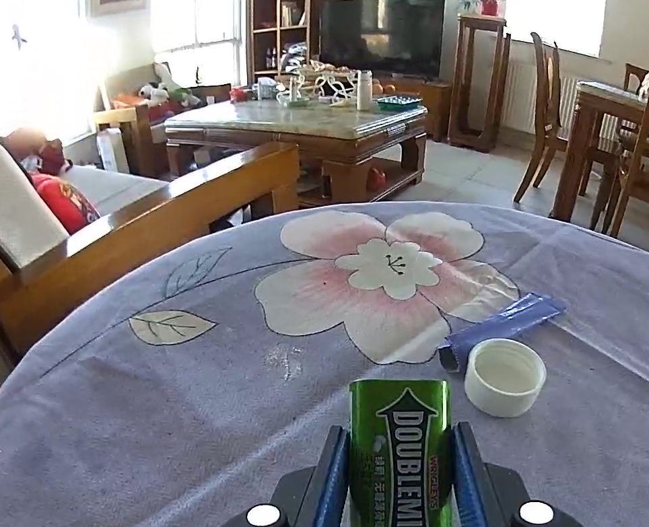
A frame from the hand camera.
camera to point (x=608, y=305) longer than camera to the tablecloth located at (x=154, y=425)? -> yes
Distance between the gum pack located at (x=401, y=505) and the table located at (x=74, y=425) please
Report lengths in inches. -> 6.5 inches
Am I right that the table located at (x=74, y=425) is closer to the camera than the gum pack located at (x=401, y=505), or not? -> no
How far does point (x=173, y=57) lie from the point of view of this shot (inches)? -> 133.8 inches
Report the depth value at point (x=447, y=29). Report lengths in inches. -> 121.0 inches
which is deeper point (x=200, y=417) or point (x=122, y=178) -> point (x=122, y=178)
